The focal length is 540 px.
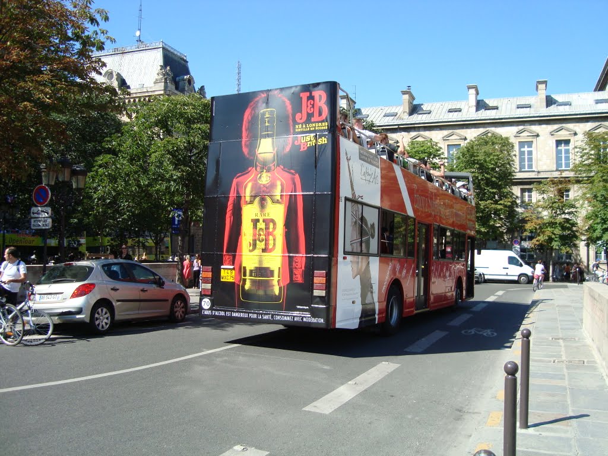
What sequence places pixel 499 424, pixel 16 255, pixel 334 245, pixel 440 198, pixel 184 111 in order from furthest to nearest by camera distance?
1. pixel 184 111
2. pixel 440 198
3. pixel 16 255
4. pixel 334 245
5. pixel 499 424

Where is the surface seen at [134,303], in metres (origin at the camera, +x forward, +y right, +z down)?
(11.66, -3.69, 1.64)

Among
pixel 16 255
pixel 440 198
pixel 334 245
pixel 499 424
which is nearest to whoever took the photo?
pixel 499 424

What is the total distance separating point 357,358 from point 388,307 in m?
2.13

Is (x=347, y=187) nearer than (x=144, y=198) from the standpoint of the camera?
Yes

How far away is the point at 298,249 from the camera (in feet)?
28.4

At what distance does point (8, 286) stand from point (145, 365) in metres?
4.05

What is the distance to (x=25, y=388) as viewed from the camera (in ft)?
20.7

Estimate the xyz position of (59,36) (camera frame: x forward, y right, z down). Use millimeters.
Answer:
(12492, -5712, -4466)

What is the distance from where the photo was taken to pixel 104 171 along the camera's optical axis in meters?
20.3

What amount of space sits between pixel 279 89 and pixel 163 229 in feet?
84.2

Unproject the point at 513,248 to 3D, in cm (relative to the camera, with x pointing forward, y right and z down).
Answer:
(5453, 2137, 209)

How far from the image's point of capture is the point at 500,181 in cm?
5181

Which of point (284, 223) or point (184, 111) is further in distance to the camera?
point (184, 111)

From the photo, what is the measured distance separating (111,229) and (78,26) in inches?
1008

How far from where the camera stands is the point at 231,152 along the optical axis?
943 cm

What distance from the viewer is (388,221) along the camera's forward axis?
10547mm

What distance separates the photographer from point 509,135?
58.6 meters

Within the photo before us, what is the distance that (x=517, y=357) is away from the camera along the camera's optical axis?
911cm

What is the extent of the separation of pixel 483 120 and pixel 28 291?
56706 mm

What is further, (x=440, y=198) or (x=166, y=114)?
(x=166, y=114)

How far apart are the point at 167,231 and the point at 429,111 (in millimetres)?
41138

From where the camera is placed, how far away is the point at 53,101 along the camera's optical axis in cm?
1185
